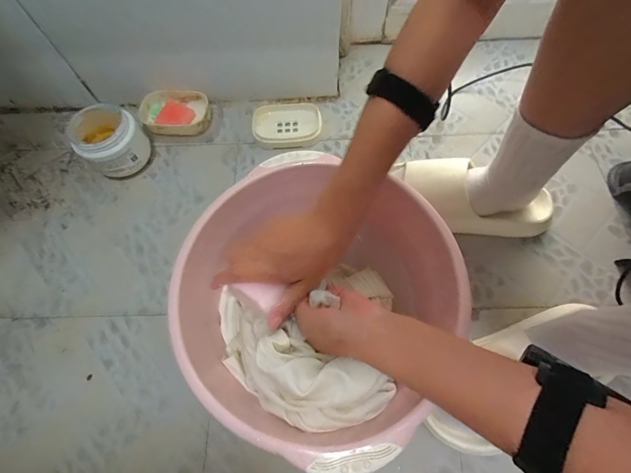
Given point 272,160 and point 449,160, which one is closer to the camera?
point 272,160

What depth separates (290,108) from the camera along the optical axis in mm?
584

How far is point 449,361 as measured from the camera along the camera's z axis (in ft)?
0.833

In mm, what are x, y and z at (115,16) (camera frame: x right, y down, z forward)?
(-290, -319, 469)

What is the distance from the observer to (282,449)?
281mm

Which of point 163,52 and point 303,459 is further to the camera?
point 163,52

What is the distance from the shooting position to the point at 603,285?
45.2 centimetres

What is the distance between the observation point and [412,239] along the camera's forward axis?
42.0cm

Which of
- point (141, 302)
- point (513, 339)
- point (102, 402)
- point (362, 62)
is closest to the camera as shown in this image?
point (513, 339)

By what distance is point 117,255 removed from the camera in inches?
20.00

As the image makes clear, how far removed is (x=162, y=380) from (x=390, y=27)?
28.58 inches

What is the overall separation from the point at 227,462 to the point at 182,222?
340 mm

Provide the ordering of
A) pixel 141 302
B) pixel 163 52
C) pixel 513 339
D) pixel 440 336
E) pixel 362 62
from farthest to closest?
pixel 362 62, pixel 163 52, pixel 141 302, pixel 513 339, pixel 440 336

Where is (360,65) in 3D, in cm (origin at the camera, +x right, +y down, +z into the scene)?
(9.3, -35.0, 66.4)

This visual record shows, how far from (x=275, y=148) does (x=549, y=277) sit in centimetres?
47.2

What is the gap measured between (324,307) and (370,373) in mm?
74

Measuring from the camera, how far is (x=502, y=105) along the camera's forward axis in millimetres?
598

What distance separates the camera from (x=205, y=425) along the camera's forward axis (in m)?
0.405

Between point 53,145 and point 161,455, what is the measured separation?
0.575 m

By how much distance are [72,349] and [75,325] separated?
0.034 metres

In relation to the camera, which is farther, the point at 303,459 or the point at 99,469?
the point at 99,469

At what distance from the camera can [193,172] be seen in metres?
0.558

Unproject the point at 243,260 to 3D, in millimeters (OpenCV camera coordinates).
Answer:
(-75, 25, 337)
